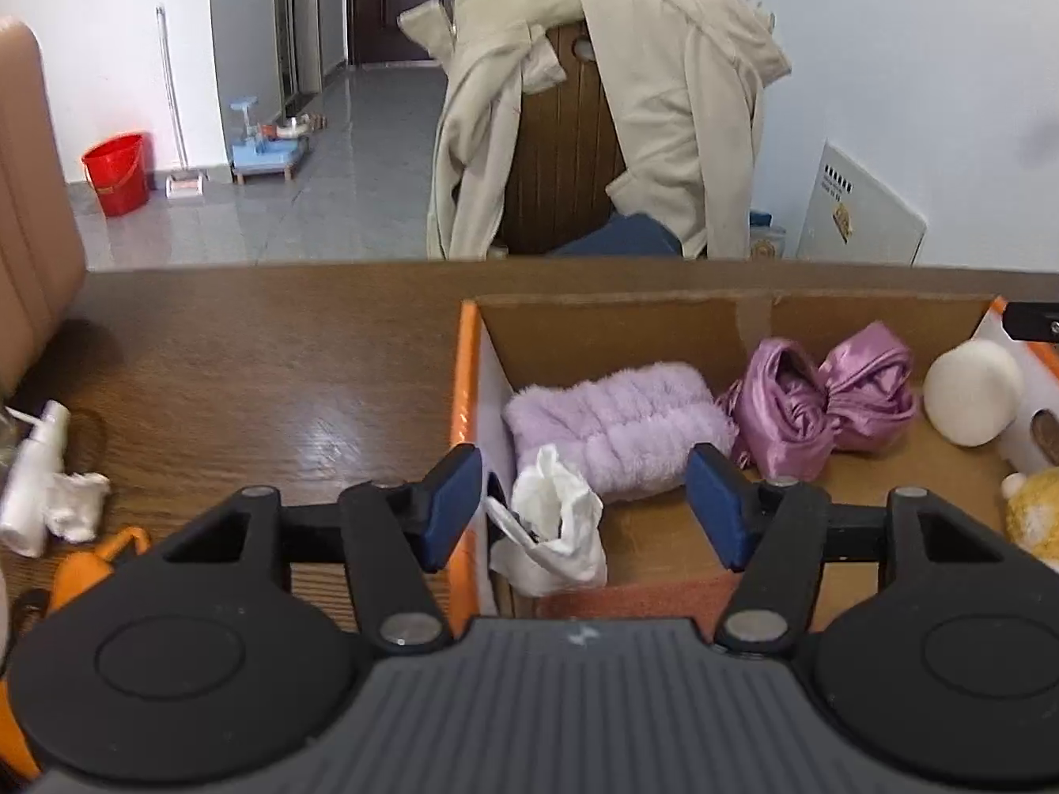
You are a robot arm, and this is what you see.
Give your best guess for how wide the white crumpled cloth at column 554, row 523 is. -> About 0.035 m.
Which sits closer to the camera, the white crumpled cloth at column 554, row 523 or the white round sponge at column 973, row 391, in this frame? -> The white crumpled cloth.
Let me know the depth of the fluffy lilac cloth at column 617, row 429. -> About 0.243 m.
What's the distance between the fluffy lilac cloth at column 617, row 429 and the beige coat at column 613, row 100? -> About 0.686 m.
